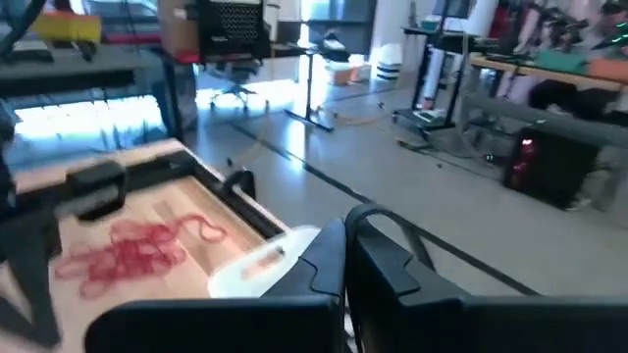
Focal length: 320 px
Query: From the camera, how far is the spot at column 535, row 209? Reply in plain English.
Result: Its depth is about 226cm.
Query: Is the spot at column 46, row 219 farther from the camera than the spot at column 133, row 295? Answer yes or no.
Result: no
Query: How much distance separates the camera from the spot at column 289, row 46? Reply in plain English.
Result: The camera is 278cm from the spot at column 289, row 46.
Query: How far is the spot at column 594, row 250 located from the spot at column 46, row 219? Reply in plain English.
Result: Estimated: 252cm.
